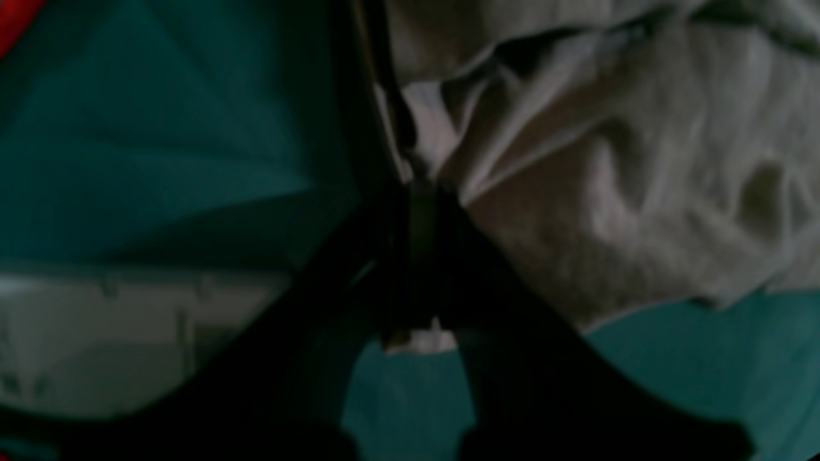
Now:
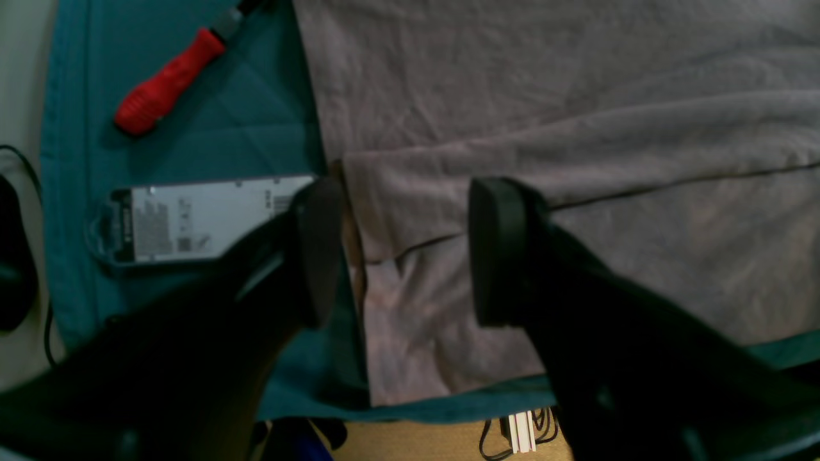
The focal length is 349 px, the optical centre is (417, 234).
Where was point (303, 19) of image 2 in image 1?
out of view
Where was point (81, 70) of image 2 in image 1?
out of view
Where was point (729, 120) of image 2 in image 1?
out of view
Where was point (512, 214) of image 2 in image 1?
moved
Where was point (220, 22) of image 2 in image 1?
out of view
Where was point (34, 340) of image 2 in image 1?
out of view
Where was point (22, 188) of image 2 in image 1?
out of view
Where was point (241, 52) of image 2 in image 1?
out of view
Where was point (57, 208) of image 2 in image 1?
out of view
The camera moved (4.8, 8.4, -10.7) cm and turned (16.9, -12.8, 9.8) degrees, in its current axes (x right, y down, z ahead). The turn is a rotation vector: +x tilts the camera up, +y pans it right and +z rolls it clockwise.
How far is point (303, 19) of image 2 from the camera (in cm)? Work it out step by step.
In image 1: out of view, so can't triangulate
Depth by eye: about 21.8 cm
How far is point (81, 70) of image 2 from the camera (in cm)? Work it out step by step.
In image 1: out of view, so can't triangulate
Depth by eye: about 22.2 cm
